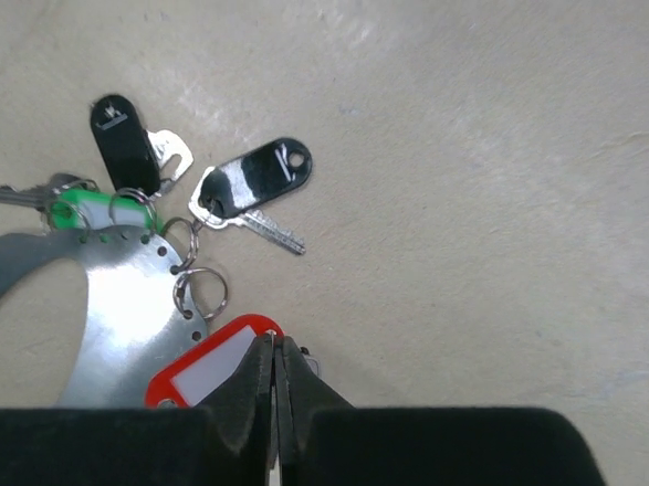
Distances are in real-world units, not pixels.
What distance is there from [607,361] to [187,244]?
0.175 meters

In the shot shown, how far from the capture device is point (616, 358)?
196 mm

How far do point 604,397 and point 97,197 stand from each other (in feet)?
0.727

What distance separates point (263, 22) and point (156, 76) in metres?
0.051

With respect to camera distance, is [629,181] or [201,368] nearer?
[201,368]

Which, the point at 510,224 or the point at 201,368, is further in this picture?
the point at 510,224

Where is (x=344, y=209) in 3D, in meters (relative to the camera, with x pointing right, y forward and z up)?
(0.008, 0.200, 0.014)

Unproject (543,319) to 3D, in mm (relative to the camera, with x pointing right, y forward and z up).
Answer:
(86, 197, -31)

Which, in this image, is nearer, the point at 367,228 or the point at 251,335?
the point at 251,335

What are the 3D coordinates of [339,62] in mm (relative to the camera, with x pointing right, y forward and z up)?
(6, 201, 75)

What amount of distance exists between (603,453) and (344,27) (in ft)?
0.656

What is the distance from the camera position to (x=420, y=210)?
0.654 ft

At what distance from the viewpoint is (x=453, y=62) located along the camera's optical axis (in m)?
0.200

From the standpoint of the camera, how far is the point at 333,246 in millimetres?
200

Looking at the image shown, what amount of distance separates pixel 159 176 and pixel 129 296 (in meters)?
0.053

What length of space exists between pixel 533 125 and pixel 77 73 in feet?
0.636

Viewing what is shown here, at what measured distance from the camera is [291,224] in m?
0.201

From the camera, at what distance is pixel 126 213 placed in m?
0.198

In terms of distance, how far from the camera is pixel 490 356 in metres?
0.198

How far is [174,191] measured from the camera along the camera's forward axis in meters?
0.202

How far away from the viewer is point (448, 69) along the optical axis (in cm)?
20.0
